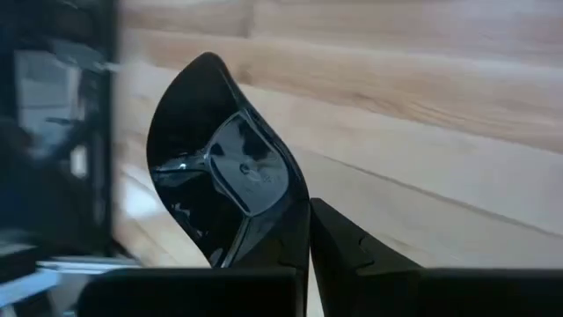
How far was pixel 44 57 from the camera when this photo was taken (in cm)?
39.8

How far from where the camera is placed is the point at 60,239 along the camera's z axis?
475mm

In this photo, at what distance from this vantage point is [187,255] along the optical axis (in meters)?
0.393

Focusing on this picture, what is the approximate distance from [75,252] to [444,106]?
1.878 ft

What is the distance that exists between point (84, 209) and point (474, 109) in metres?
0.573

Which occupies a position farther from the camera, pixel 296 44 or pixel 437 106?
pixel 296 44

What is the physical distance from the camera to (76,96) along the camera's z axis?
1.449 feet

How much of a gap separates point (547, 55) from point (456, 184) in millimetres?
84

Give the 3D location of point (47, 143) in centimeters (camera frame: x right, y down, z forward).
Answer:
(-35.5, -2.7, 42.9)

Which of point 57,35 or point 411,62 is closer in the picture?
point 411,62

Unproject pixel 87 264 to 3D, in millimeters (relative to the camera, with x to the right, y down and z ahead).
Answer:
(-317, 169, 462)

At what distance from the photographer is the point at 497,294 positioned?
36mm

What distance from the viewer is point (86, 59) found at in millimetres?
427

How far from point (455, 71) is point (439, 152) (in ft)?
0.171

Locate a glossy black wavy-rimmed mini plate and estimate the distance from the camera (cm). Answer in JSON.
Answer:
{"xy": [224, 188], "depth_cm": 13.0}

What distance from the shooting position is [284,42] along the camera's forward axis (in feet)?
0.827

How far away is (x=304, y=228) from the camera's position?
0.256ft

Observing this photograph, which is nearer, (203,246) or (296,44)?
(203,246)
